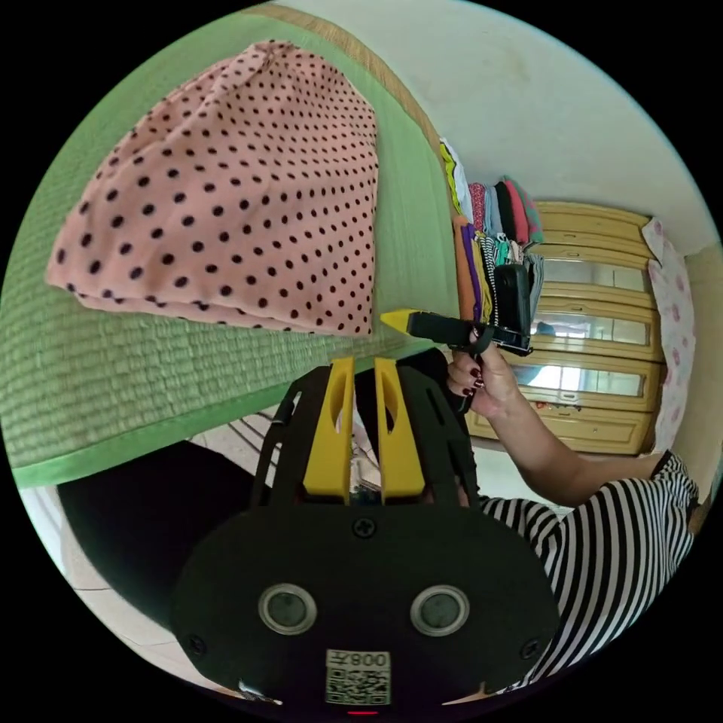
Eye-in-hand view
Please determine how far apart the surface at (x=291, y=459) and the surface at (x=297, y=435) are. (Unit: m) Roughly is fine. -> 0.01
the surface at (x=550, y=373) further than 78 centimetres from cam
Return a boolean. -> true
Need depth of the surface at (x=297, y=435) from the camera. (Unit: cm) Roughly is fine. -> 8
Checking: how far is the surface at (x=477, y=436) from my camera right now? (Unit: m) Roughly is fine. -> 1.50
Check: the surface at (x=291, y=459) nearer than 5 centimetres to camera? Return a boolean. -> false
